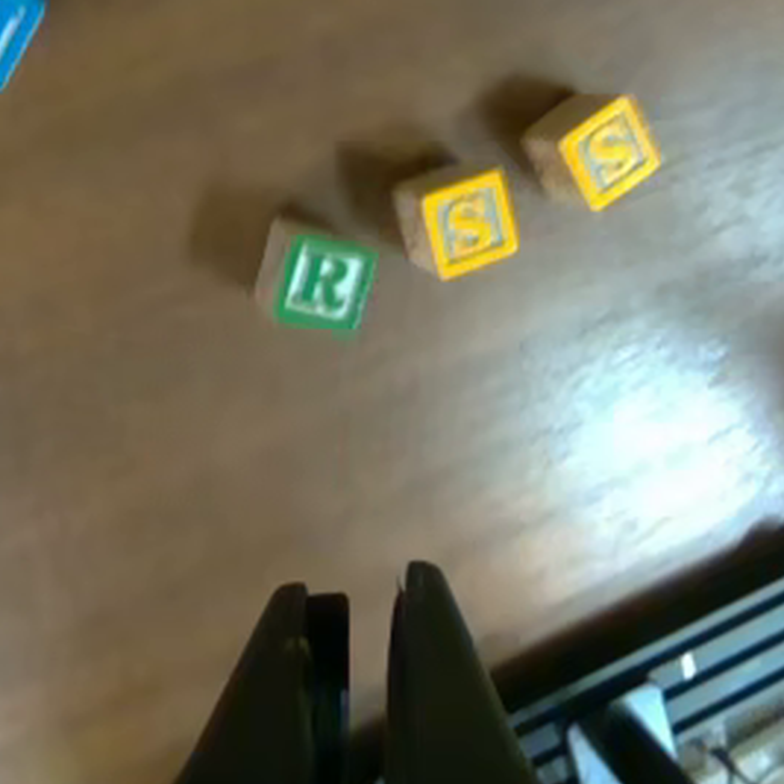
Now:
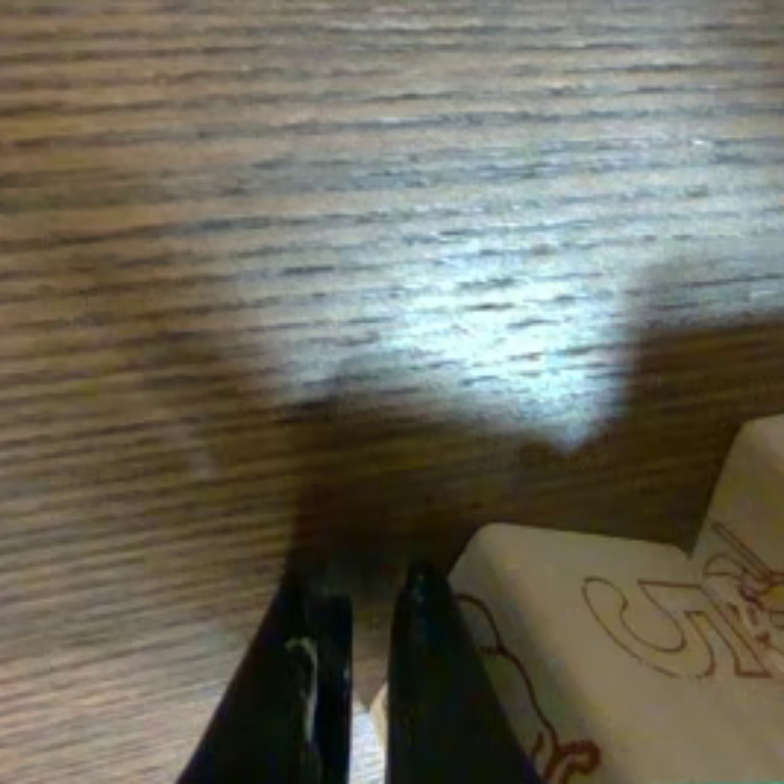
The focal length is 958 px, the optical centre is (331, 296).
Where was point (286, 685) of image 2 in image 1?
on the gripper
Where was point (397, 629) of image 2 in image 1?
on the gripper
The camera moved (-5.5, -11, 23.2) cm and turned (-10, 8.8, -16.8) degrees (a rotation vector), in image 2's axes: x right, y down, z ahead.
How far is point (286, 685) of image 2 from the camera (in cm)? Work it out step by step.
Match in image 1: it moves with the camera, so can't triangulate
Estimated depth ≈ 7.2 cm
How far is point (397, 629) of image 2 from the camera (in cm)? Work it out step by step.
Match in image 1: it moves with the camera, so can't triangulate
Estimated depth ≈ 7.9 cm
